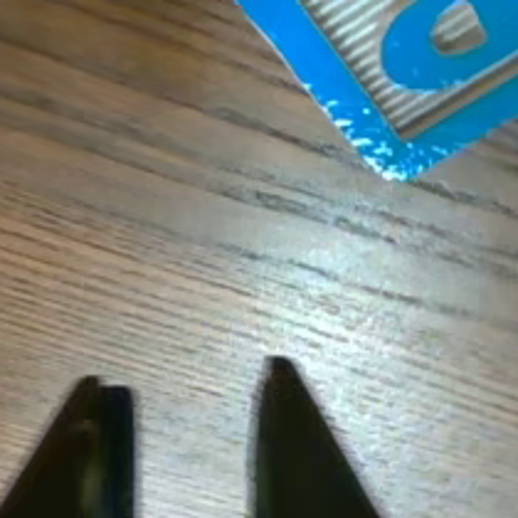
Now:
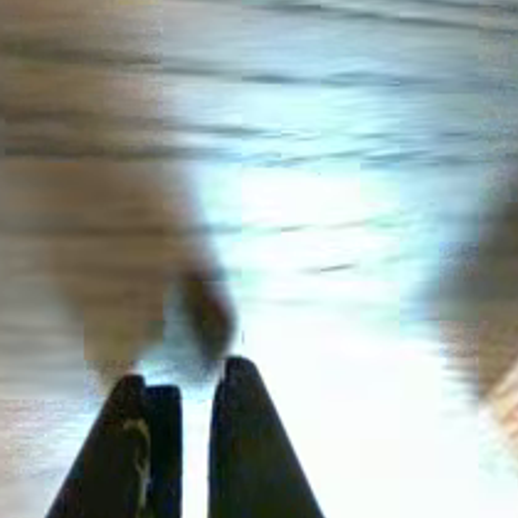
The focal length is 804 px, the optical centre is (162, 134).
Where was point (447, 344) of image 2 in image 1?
out of view
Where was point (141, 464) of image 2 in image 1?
on the gripper
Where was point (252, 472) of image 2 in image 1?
on the gripper
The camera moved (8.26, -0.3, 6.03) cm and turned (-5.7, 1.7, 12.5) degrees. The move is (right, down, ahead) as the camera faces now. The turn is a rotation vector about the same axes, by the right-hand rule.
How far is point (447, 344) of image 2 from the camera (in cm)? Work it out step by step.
Match in image 1: out of view, so can't triangulate
Depth by eye ~ 10.4 cm
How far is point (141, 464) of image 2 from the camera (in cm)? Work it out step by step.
Match in image 1: it moves with the camera, so can't triangulate
Depth by eye ~ 7.3 cm
